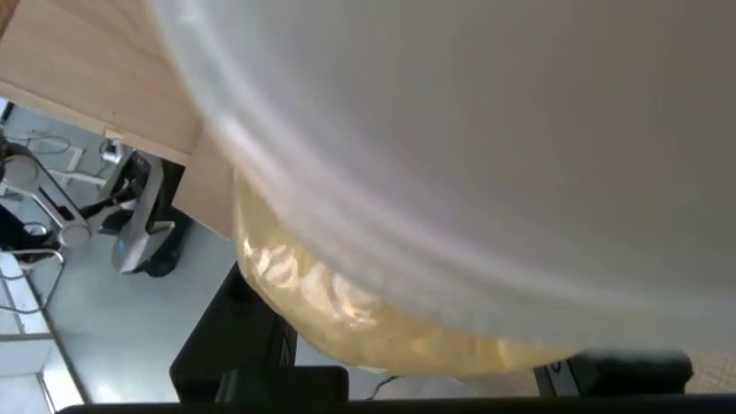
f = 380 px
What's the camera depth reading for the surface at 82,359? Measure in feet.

around 6.2 feet

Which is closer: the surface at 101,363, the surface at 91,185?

the surface at 101,363

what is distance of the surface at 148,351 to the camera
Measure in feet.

around 5.4 feet

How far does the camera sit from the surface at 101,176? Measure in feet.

around 7.2 feet

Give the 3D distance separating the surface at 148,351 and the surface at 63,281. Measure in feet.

around 3.7 feet

